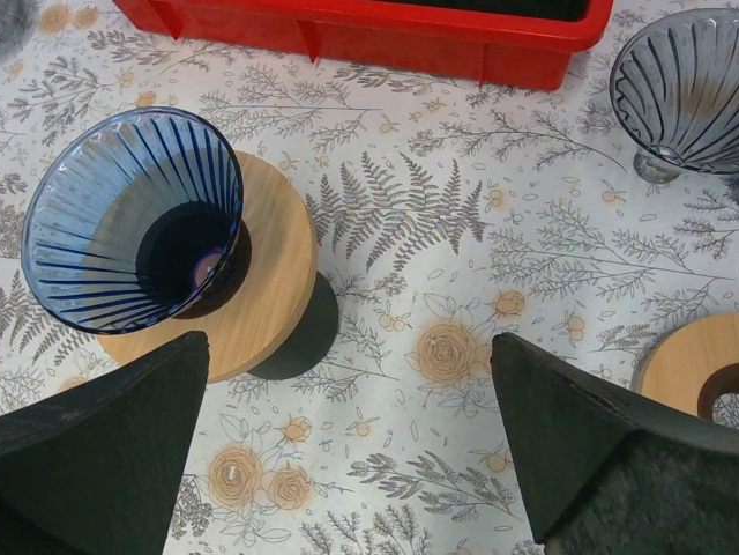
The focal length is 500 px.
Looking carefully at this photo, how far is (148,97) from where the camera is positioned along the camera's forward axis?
462mm

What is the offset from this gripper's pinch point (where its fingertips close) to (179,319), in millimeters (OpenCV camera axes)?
(-83, 0, 81)

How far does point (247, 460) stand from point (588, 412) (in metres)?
0.30

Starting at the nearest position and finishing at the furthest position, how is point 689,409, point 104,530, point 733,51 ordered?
point 104,530 → point 689,409 → point 733,51

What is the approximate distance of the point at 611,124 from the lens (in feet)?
1.24

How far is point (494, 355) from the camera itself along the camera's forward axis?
151 millimetres

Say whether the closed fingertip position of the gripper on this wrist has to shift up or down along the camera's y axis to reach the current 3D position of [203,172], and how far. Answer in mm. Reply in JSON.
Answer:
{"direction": "up", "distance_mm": 67}

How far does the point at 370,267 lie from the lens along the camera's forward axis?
37.5 centimetres

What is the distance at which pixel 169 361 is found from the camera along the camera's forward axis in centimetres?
11.7

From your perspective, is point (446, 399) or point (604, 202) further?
point (604, 202)

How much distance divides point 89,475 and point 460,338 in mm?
290

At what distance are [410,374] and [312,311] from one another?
82 millimetres

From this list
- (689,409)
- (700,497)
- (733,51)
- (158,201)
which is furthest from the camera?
(733,51)

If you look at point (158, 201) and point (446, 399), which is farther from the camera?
point (446, 399)

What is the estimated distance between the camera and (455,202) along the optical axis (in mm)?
380

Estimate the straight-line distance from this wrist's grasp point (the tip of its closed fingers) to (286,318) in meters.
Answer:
0.08

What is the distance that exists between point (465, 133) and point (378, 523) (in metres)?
0.29

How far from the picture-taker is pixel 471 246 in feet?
1.21

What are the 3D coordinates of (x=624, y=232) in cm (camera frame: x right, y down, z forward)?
(17.7, -3.1, 35.3)

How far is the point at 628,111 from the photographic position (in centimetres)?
31.4

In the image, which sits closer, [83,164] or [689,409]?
[83,164]

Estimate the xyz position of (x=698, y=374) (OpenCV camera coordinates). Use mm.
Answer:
(192, 56, 295)

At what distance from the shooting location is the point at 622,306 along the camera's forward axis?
0.34 meters

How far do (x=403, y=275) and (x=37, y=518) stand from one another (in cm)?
31.2

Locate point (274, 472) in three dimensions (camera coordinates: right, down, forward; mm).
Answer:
(-66, 135, 341)

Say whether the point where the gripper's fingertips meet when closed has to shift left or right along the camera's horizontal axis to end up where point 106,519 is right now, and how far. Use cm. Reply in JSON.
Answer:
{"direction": "left", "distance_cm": 4.1}

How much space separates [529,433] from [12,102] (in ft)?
1.93
